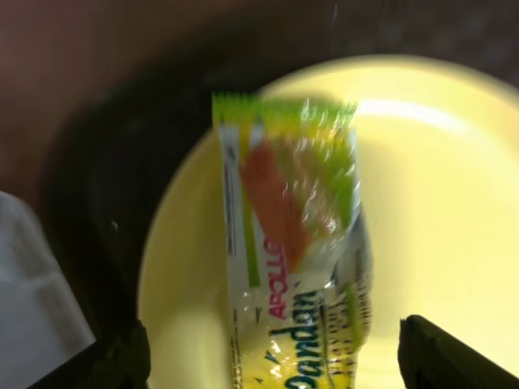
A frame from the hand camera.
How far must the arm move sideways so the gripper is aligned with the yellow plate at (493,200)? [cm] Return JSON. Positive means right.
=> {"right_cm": 9.5}
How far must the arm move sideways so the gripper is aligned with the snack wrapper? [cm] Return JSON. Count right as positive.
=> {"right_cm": 1.2}
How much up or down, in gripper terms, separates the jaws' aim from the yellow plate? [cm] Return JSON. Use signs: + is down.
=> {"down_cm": -0.6}
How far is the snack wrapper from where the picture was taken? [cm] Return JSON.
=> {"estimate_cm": 14.1}
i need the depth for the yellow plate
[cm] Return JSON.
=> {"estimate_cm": 15.5}
